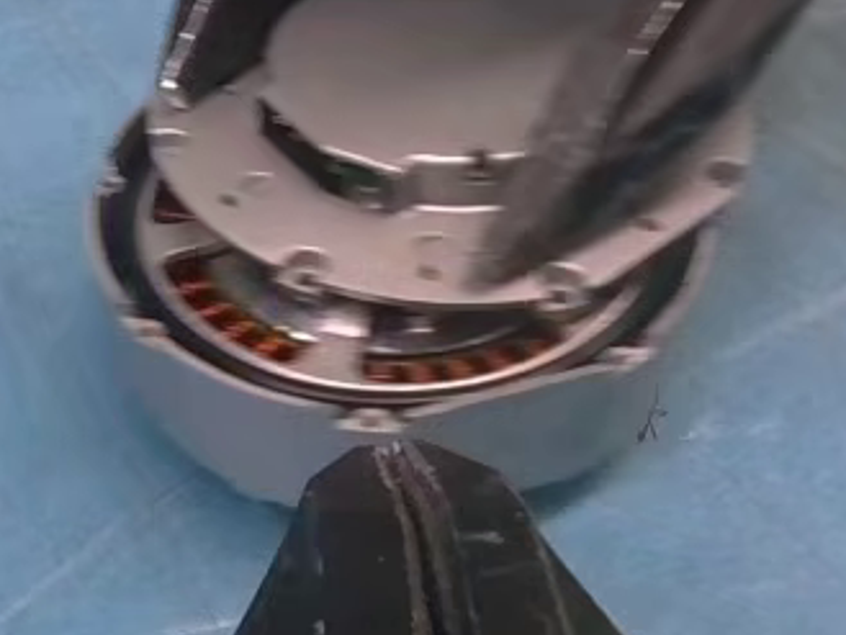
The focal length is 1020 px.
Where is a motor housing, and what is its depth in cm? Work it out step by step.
Location: (340, 410)
Opposite edges: (92, 240), (734, 199)
Span in pixels = √((734 - 92)² + (240 - 199)²) = 643 px
Physical span ≈ 9.1 cm
Depth = focal length × physical span / span in pixels = 1020 × 9.1 / 643 = 14.4 cm
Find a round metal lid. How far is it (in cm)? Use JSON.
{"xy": [446, 98], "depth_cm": 14.4}
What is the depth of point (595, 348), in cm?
13.6
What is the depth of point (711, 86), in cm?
12.4
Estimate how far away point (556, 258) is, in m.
0.131
